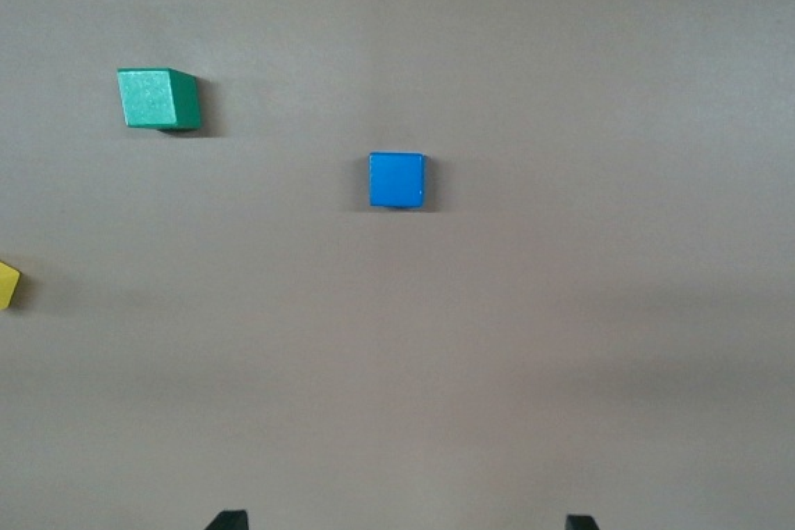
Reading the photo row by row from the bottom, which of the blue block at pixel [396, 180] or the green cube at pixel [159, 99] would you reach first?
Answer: The blue block.
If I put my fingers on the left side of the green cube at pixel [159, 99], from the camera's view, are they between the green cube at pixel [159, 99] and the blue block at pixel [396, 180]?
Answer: No.
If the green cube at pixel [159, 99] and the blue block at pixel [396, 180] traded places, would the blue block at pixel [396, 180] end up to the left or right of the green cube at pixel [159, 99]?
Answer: Left.
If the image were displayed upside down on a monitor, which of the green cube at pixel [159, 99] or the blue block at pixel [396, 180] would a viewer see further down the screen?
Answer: The green cube.
